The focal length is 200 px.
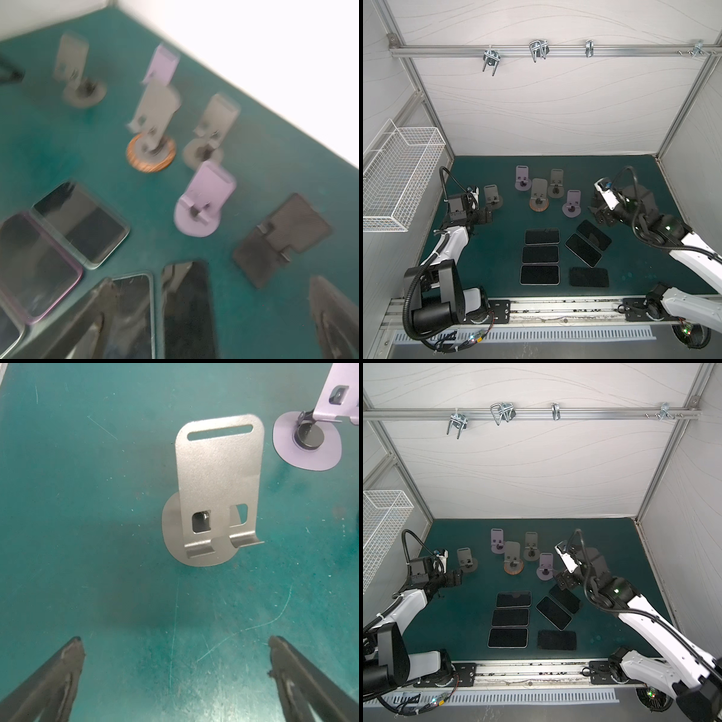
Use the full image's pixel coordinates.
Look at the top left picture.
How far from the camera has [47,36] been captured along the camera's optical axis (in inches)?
23.00

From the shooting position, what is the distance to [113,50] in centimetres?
58.2

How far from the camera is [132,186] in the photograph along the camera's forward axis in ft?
1.298

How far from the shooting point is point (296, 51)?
43.2 centimetres

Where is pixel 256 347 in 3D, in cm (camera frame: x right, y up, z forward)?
(11.4, -23.0, 28.8)

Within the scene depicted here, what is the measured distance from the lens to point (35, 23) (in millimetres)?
614

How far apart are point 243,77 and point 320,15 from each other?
8.61 inches

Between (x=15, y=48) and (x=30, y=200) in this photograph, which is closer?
(x=30, y=200)

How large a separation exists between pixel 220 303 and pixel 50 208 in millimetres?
310

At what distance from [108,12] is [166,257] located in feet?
2.389

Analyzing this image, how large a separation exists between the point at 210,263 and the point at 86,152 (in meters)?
0.305

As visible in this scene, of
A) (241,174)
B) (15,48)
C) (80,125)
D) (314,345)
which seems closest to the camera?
(314,345)

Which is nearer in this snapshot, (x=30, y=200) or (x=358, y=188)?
(x=30, y=200)

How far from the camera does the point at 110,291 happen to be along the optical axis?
0.099 m

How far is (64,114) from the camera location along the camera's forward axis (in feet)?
1.525

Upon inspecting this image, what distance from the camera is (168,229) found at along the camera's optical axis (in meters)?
0.362

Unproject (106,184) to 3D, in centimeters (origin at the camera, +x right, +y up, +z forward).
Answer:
(-13.0, -0.7, 39.6)
